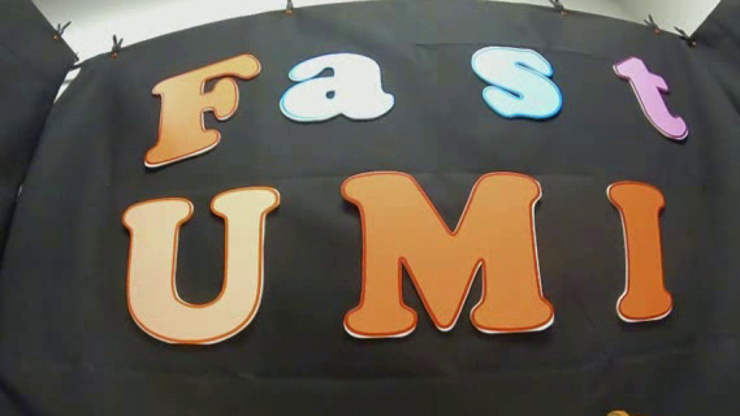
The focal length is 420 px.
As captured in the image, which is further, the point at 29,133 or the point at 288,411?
the point at 29,133

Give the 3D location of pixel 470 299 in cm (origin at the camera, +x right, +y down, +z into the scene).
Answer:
(17.3, 16.9, 67.6)

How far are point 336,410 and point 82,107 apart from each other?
1025mm

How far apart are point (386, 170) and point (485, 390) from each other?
0.486 metres

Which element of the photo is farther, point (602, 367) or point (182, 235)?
point (182, 235)

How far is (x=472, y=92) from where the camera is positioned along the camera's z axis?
886mm

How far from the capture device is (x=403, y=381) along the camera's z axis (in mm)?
634

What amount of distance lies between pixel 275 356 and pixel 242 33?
0.927 m

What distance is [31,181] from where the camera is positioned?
759mm

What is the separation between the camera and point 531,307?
661mm

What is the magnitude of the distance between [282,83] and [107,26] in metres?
0.810

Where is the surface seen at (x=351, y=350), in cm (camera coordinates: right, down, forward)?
(-2.6, 26.8, 65.5)

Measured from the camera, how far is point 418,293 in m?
0.688

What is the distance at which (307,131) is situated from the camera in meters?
0.859

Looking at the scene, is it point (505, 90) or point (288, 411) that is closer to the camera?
point (288, 411)

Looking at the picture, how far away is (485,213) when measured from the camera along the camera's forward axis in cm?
74.1

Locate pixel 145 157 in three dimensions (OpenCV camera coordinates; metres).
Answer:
(-0.499, -0.149, 0.844)

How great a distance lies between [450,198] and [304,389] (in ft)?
1.525

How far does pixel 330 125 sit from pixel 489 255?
17.13 inches

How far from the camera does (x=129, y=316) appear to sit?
0.673m

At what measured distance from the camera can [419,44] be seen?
3.200 ft
